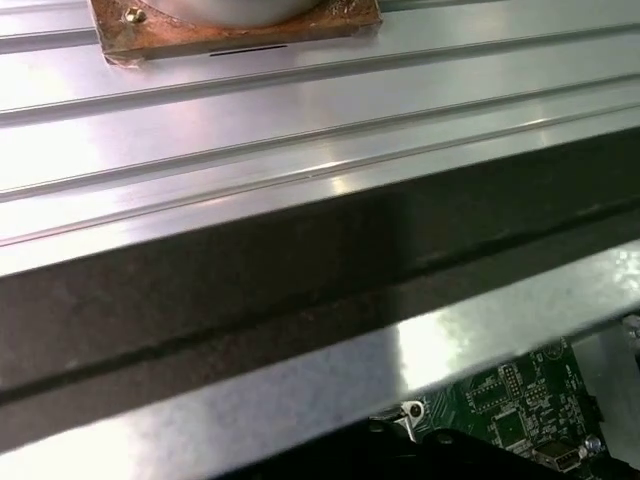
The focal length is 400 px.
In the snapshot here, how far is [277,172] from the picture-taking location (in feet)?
0.691

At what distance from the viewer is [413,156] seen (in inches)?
8.99

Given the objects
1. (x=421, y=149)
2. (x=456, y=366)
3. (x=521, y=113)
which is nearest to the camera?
(x=456, y=366)

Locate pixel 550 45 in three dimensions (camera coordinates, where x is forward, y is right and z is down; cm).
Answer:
(27.0, 16.0, -13.7)

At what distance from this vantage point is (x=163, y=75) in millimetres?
208

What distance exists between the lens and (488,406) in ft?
0.633

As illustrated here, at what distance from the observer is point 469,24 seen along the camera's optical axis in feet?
0.845

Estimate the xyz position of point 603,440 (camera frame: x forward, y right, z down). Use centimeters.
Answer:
(20.3, 14.7, 10.1)

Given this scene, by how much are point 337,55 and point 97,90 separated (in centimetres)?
13.2

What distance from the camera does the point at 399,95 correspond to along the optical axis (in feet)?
0.777

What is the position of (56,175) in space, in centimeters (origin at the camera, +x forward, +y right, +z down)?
(18.6, -12.4, -3.3)

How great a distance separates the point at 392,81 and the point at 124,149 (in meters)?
0.156

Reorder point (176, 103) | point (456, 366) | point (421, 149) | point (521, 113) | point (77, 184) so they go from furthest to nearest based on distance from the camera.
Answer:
point (521, 113) → point (421, 149) → point (176, 103) → point (77, 184) → point (456, 366)

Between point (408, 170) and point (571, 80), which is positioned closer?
point (408, 170)

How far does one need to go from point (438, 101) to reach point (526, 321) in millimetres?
231

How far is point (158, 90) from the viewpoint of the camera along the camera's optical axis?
207 millimetres

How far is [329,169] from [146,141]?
0.313ft

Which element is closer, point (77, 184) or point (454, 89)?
point (77, 184)

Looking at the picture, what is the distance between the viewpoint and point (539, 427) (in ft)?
0.646

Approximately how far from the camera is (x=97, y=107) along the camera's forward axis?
0.198 metres

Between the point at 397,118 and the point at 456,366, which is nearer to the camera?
the point at 456,366

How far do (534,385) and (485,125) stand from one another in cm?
15.2
